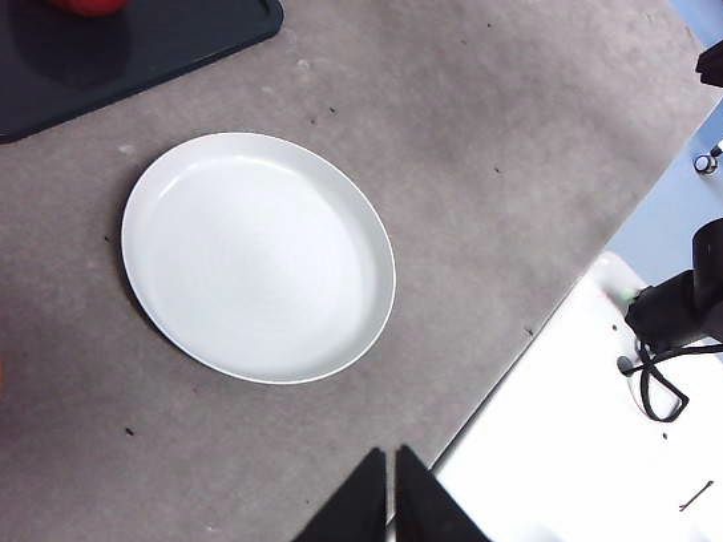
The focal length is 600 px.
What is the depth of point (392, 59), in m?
0.562
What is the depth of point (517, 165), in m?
0.591
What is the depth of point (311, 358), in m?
0.410
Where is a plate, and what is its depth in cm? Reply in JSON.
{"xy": [258, 257], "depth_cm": 42.0}
